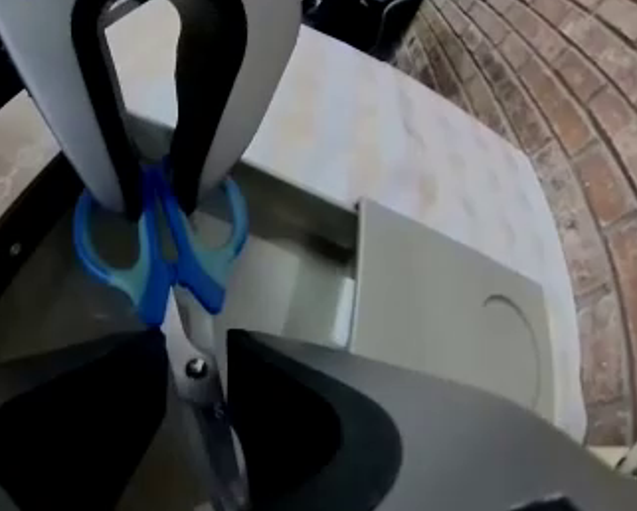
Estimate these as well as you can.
Q1. How much farther away does point (485, 163) sit than point (414, 335)?
A1. Around 8.8 inches deeper.

Q2. In terms of distance from the camera, does point (28, 256) exceed point (436, 30)?
A2. no

Q3. Please identify which of point (337, 238) and point (40, 347) is nearest the camera.
A3. It looks like point (40, 347) is nearer.

Q4. How far is point (436, 30) away from point (198, 34)?
A4. Somewhere around 41.4 inches.

Q5. How far is it from point (40, 347) over to point (28, 256)?
A5. Roughly 2.0 inches in a straight line.

Q6. How far is point (198, 34) from me, looking through this camera?
A6. Its depth is about 4.0 inches.

Q7. How far is point (414, 335) from point (485, 163)?
A7. I'd say 12.6 inches.

